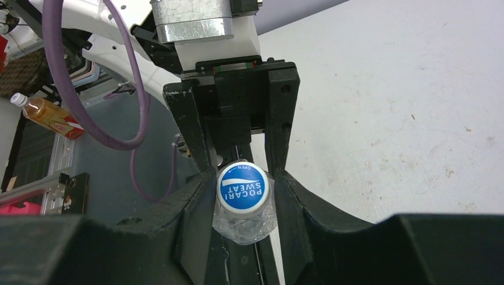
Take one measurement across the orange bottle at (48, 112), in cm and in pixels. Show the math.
True size ≈ 7.0 cm
Endpoints: (42, 126), (53, 104)
Size in pixels = √((53 - 42)² + (126 - 104)²) = 25 px
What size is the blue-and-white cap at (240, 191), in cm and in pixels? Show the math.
True size ≈ 2.8 cm
Endpoints: (229, 211), (256, 165)
Size in pixels = √((256 - 229)² + (211 - 165)²) = 53 px
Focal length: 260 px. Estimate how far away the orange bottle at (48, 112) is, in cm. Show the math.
Distance = focal length × true size / size in pixels = 260 × 7.0 / 25 = 72.8 cm
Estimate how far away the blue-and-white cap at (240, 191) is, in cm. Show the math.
Distance = focal length × true size / size in pixels = 260 × 2.8 / 53 = 13.7 cm
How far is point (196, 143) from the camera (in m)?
0.204
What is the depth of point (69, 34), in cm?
40.1
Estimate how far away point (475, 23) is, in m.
0.567
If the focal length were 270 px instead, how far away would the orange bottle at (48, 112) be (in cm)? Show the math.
Distance = focal length × true size / size in pixels = 270 × 7.0 / 25 = 75.6 cm
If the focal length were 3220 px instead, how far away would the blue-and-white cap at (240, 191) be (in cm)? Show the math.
Distance = focal length × true size / size in pixels = 3220 × 2.8 / 53 = 170.1 cm
